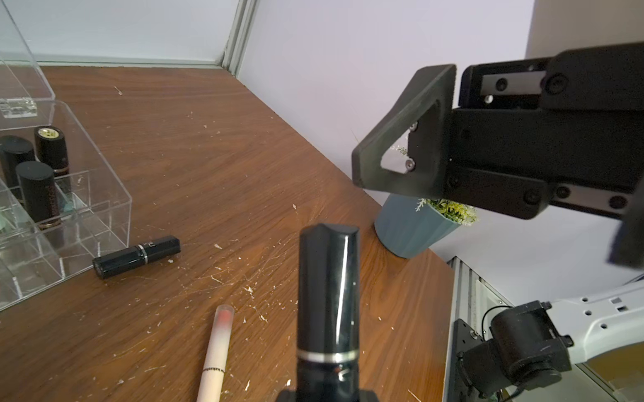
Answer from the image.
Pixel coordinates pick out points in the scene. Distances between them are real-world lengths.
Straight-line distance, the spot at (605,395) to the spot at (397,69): 0.81 metres.
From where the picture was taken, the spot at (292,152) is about 0.61 metres away.
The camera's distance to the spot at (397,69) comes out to 0.59 metres.
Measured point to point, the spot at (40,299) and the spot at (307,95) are 0.59 metres apart.
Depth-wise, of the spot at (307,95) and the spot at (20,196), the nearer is the spot at (20,196).
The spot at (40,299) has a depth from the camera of 0.23 metres.
